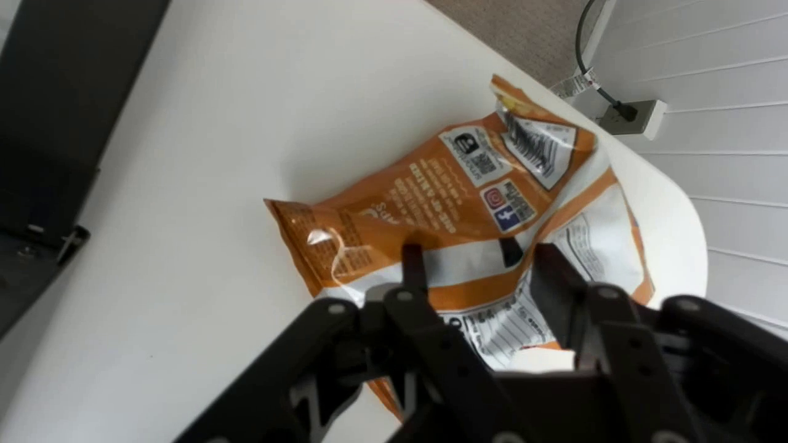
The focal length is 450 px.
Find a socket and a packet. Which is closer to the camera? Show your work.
Socket: at (631, 120), depth ≈ 93.7 cm
Packet: at (400, 206), depth ≈ 18.1 cm
Comparison: 18.1 < 93.7
Closer: packet
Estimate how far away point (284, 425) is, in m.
0.083
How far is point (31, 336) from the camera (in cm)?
15.7
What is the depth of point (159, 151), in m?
0.164
